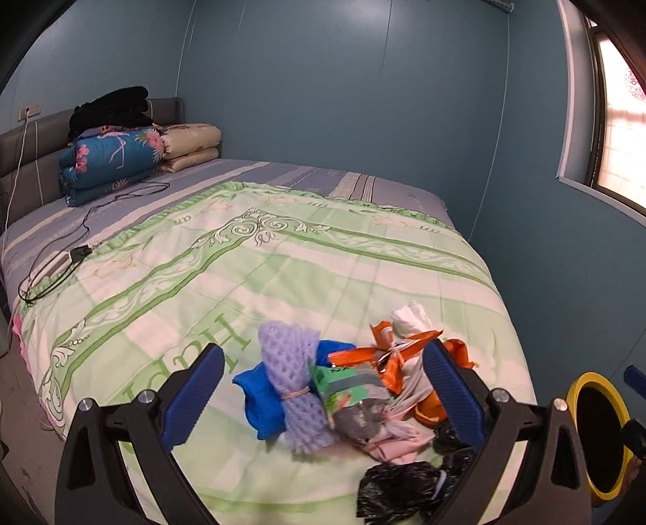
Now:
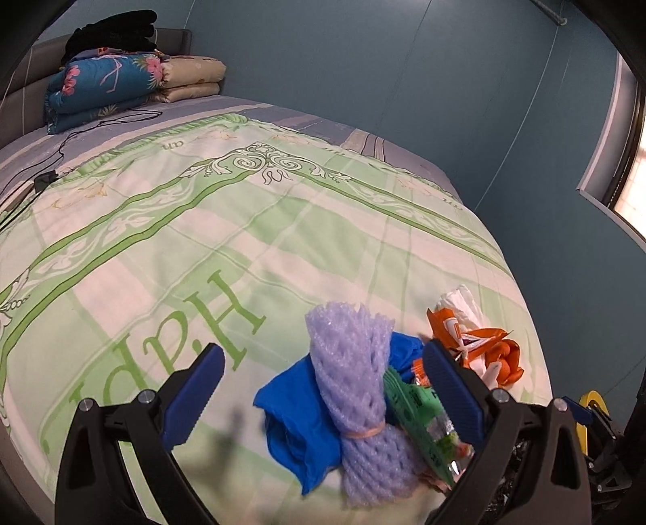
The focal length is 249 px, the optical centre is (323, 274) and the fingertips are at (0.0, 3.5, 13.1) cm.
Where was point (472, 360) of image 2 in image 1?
[409, 358]
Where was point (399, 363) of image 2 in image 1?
[325, 358]
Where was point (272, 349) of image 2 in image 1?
[252, 358]
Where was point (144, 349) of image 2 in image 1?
[174, 362]
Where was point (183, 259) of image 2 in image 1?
[197, 309]
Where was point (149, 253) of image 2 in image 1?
[174, 306]
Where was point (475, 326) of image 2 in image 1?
[419, 332]
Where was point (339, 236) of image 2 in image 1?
[311, 279]
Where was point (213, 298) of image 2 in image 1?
[218, 331]
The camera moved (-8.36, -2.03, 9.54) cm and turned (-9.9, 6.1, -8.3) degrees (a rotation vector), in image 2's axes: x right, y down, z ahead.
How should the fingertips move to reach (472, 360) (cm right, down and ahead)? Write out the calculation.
Same point in image 1: (409, 358)
Lens distortion: too large to triangulate
Depth by eye ≈ 19.6 cm
Right of the camera ≈ 14.3 cm
Down from the camera ≈ 8.1 cm
Offset = (right, down, depth) − fingertips = (14.3, 8.1, 19.6) − (0.0, 3.5, 13.1) = (14.3, 4.6, 6.5) cm
Between the fingers? no
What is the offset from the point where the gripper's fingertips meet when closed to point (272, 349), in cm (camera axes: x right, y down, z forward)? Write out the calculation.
Same point in image 1: (252, 358)
Lens distortion: too large to triangulate
Depth by eye ≈ 18.5 cm
Right of the camera ≈ -4.0 cm
Down from the camera ≈ 5.8 cm
Offset = (right, down, depth) − fingertips = (-4.0, 5.8, 18.5) − (0.0, 3.5, 13.1) = (-4.0, 2.3, 5.4) cm
Between the fingers? no
